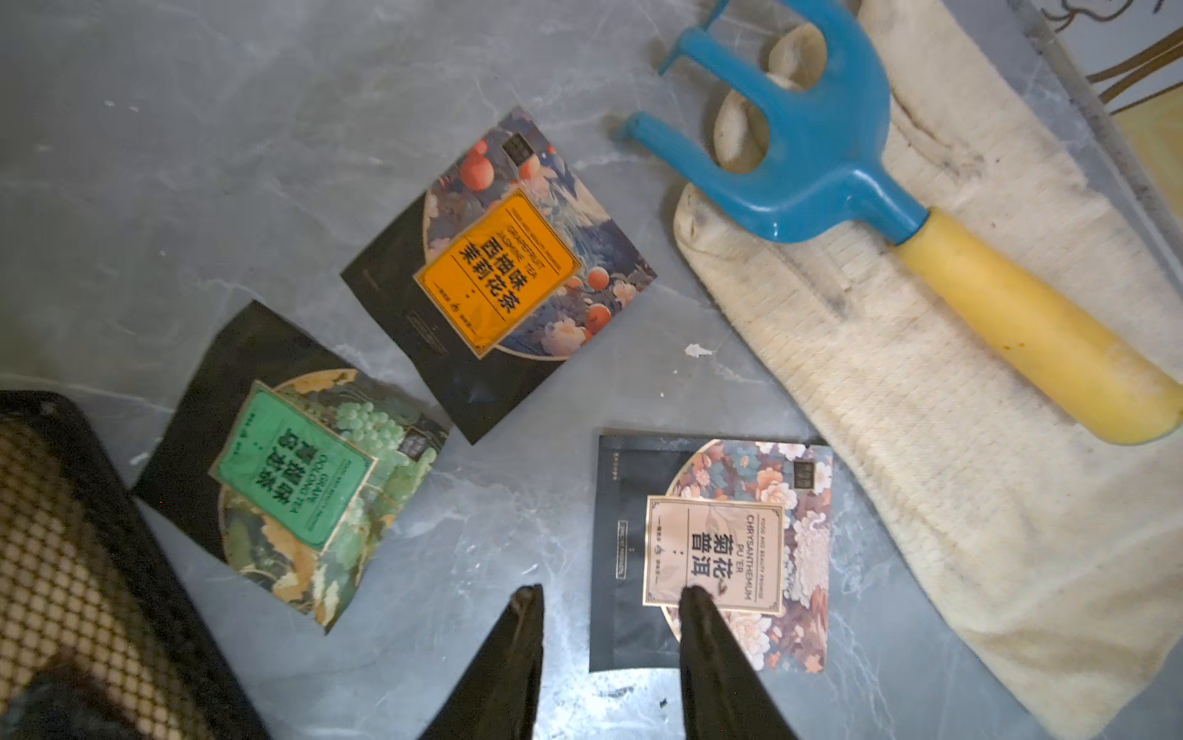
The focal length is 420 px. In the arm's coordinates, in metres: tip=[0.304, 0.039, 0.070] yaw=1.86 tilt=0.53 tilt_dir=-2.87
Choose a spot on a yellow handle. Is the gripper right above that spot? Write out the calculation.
Yellow handle: at (1036, 326)
Spot straight below the gripper: (605, 528)
Gap right in the picture: about 0.143 m
Gap up in the picture: about 0.069 m
Picture right, in the arm's axes = (cos(yaw), sin(yaw)) = (cos(1.86), sin(1.86)) = (-0.285, 0.958)
Picture up, in the arm's axes = (-sin(yaw), cos(yaw)) = (-0.958, -0.285)
Move = gap right * picture right + gap up * picture up = 0.143 * (-0.285, 0.958) + 0.069 * (-0.958, -0.285) = (-0.107, 0.117) m
Goal = tip + move = (0.304, 0.039) + (-0.107, 0.117) = (0.197, 0.156) m
Distance to move = sqrt((-0.107)^2 + 0.117^2) = 0.159 m
Lined up (within 0.02 m)? 0.159 >= 0.02, so no
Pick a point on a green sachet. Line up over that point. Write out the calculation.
Green sachet: at (294, 467)
Spot straight below the gripper: (605, 528)
Gap right in the picture: about -0.114 m
Gap up in the picture: about 0.021 m
Picture right, in the arm's axes = (cos(yaw), sin(yaw)) = (cos(1.86), sin(1.86)) = (-0.285, 0.958)
Picture up, in the arm's axes = (-sin(yaw), cos(yaw)) = (-0.958, -0.285)
Move = gap right * picture right + gap up * picture up = -0.114 * (-0.285, 0.958) + 0.021 * (-0.958, -0.285) = (0.012, -0.115) m
Goal = tip + move = (0.304, 0.039) + (0.012, -0.115) = (0.316, -0.076) m
Distance to move = sqrt(0.012^2 + (-0.115)^2) = 0.116 m
Already lined up (within 0.02 m)? 0.116 >= 0.02, so no
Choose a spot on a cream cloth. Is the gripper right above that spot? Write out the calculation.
Cream cloth: at (929, 417)
Spot straight below the gripper: (605, 528)
Gap right in the picture: about 0.124 m
Gap up in the picture: about 0.040 m
Picture right, in the arm's axes = (cos(yaw), sin(yaw)) = (cos(1.86), sin(1.86)) = (-0.285, 0.958)
Picture up, in the arm's axes = (-sin(yaw), cos(yaw)) = (-0.958, -0.285)
Move = gap right * picture right + gap up * picture up = 0.124 * (-0.285, 0.958) + 0.040 * (-0.958, -0.285) = (-0.074, 0.107) m
Goal = tip + move = (0.304, 0.039) + (-0.074, 0.107) = (0.230, 0.146) m
Distance to move = sqrt((-0.074)^2 + 0.107^2) = 0.130 m
Lined up (within 0.02 m)? 0.130 >= 0.02, so no
